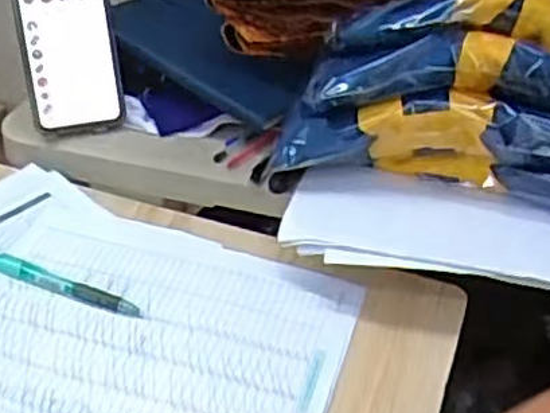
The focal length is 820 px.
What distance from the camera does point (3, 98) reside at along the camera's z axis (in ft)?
5.498

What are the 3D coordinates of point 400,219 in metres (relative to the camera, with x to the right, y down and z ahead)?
(0.097, 0.010, 0.634)

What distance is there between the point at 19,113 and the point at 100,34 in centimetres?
11.7

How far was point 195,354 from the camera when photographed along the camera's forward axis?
58.8 cm

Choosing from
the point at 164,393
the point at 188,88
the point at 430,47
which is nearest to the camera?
the point at 164,393

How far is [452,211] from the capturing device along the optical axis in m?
0.636

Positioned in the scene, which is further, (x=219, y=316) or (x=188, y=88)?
(x=188, y=88)

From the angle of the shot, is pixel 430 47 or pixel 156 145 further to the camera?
pixel 156 145

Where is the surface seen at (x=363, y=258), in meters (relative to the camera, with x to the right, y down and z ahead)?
(0.065, 0.038, 0.603)

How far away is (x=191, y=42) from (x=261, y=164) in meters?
0.162

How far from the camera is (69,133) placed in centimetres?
74.4

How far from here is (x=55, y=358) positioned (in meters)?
0.582

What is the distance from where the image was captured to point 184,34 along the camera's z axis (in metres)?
0.765

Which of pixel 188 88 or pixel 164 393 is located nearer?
pixel 164 393

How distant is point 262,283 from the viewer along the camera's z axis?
0.641 metres

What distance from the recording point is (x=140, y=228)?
2.259 ft

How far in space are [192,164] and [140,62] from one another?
0.117 meters

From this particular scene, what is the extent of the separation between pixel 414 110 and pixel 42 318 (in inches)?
12.55

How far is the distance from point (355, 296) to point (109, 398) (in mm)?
201

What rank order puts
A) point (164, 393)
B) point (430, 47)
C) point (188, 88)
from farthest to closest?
point (188, 88) → point (430, 47) → point (164, 393)

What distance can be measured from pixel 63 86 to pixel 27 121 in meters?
0.056

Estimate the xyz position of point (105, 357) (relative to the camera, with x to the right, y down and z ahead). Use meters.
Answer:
(-0.120, 0.106, 0.585)

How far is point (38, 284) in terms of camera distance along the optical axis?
2.090ft
